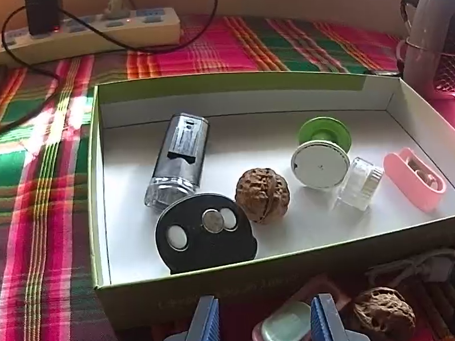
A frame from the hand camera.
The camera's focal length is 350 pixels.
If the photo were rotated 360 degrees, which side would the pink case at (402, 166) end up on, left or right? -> right
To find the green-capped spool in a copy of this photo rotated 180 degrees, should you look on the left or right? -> left
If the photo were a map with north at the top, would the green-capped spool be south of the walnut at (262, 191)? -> no
